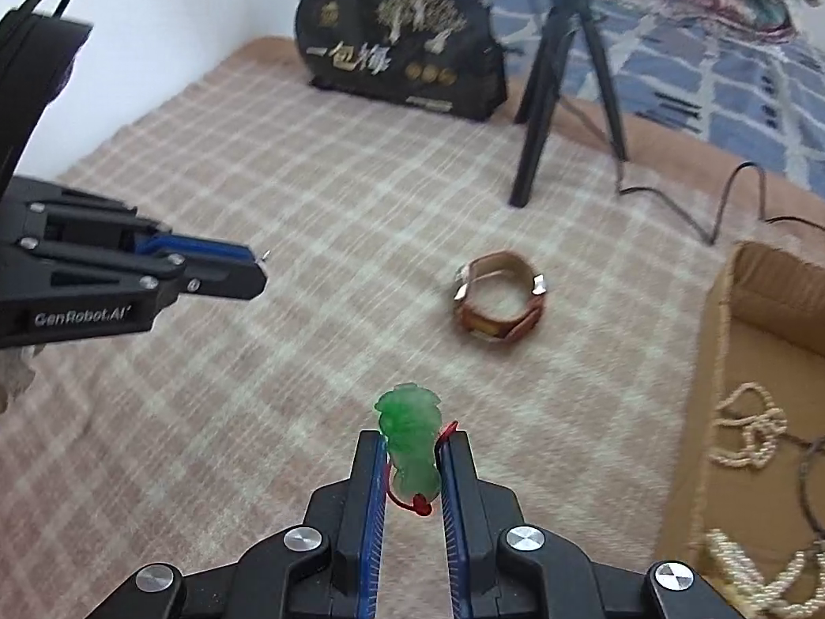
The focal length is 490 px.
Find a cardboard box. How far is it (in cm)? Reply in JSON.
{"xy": [759, 335], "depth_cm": 26.9}
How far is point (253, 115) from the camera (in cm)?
48.5
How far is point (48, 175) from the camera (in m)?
0.45
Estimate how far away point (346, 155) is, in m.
0.42
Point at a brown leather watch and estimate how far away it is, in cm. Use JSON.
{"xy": [491, 264], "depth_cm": 31.2}
